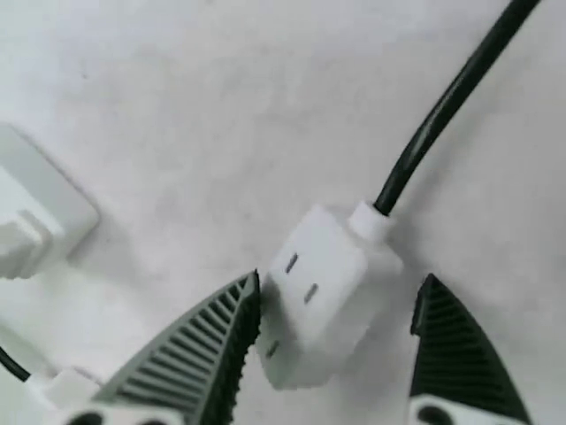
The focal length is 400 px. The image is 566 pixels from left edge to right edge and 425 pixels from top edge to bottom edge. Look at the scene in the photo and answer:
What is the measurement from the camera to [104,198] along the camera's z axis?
0.14 meters

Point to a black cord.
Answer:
[442,116]

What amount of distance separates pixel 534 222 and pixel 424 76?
2.05 inches

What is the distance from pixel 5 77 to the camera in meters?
0.13

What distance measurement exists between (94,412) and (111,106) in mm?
91

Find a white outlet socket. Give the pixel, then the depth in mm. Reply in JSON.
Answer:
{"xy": [323, 297], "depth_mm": 109}

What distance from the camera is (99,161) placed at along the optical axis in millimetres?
135

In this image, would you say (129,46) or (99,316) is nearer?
(129,46)

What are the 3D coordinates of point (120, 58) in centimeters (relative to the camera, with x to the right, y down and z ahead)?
(-4.9, -4.7, 12.2)

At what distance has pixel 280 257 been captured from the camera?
125mm

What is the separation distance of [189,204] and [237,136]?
0.03m

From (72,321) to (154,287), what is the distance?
4.4 centimetres

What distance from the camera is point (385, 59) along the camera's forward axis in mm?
108

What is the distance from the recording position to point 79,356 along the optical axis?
16.9 centimetres

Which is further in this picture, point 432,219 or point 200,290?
point 200,290

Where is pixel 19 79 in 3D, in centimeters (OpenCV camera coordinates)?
(-8.6, -4.4, 13.1)

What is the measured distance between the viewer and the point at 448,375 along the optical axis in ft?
0.28

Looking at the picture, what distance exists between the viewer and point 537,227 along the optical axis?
0.12 m

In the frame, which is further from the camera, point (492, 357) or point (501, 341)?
point (501, 341)
